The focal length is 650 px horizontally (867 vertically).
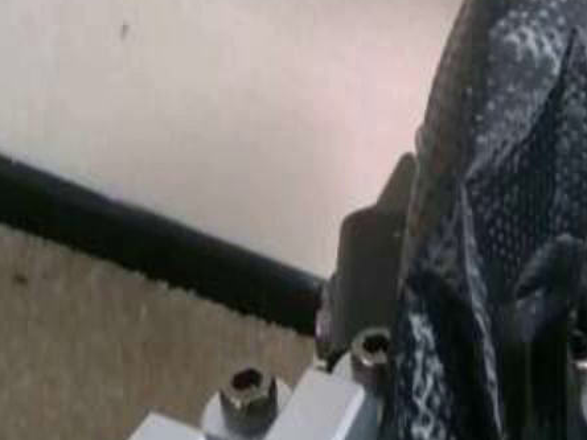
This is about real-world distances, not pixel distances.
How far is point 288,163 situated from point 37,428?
20.4 cm

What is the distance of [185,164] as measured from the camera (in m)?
0.452

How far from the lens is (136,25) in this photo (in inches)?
15.24

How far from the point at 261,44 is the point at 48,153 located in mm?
166

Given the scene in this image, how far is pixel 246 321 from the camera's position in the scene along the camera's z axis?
1.722ft

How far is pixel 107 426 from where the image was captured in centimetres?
45.4

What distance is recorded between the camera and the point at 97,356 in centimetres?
47.2

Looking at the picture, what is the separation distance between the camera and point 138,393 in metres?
0.470

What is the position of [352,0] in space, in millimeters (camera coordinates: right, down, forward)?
(34, -93, 361)

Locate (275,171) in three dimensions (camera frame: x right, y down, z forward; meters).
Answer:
(-0.011, -0.025, 0.447)

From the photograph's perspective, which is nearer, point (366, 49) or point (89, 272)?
point (366, 49)

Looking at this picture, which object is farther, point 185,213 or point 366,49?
point 185,213

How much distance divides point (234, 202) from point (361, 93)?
0.118 m

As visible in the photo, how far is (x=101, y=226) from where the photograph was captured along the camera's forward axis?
0.485 meters

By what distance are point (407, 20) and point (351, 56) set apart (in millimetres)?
39

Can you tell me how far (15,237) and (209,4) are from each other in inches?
8.35

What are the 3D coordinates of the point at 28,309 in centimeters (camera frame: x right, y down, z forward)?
(-17.8, 4.5, 47.0)

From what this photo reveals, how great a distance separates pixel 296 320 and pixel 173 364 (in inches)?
3.92

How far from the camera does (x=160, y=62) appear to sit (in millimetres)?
403

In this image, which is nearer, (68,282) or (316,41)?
(316,41)

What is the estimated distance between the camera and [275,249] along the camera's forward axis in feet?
1.622
